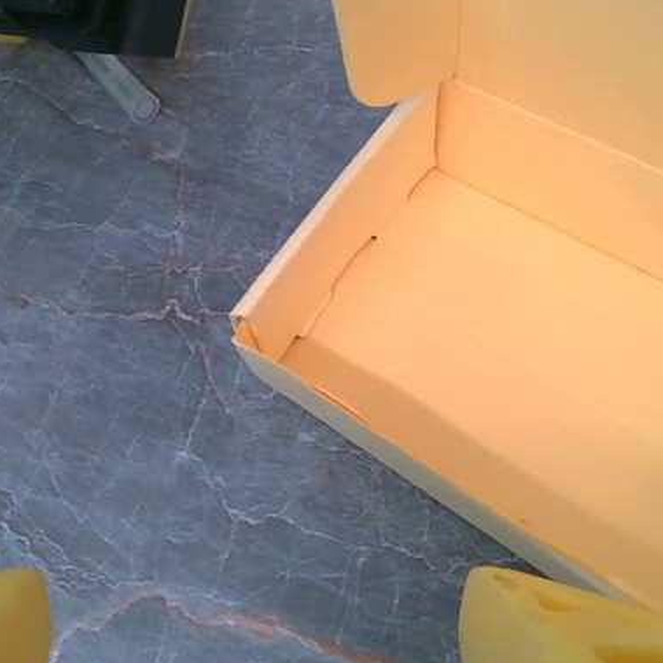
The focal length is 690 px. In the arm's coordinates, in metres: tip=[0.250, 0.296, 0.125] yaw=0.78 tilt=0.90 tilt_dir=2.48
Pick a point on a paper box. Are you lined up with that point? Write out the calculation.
Paper box: at (543, 368)
Going straight down, the gripper lands at: (320, 630)
Gap right in the image ≈ 0.072 m
Gap up in the image ≈ 0.074 m
Image right, in the arm's axes = (cos(yaw), sin(yaw)) = (cos(0.78), sin(0.78)) = (0.711, 0.703)
Image up, in the arm's axes = (-sin(yaw), cos(yaw)) = (-0.703, 0.711)
Move = gap right × image right + gap up × image up = 0.072 × (0.711, 0.703) + 0.074 × (-0.703, 0.711) = (-0.001, 0.103) m
Goal = tip + move = (0.250, 0.296) + (-0.001, 0.103) = (0.249, 0.399) m
Length of the move = √((-0.001)² + 0.103²) = 0.103 m
Lined up (within 0.02 m)? 0.103 ≥ 0.02, so no
